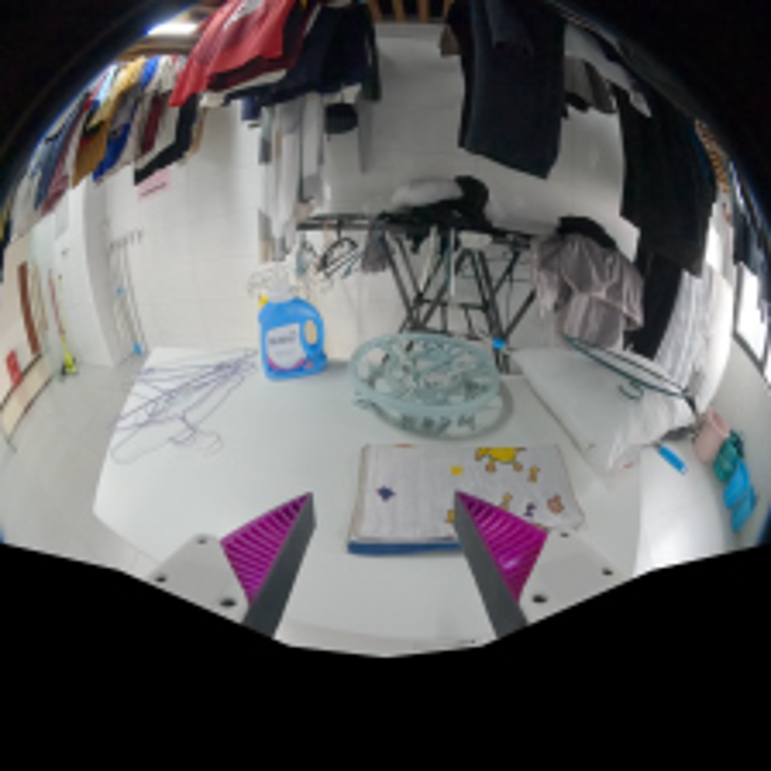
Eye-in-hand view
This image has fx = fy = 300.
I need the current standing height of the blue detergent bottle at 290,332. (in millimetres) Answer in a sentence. It stands 197 mm high.
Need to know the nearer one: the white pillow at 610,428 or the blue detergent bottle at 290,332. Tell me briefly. Closer: the white pillow
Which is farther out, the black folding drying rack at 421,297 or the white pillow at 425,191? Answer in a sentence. I think the black folding drying rack.
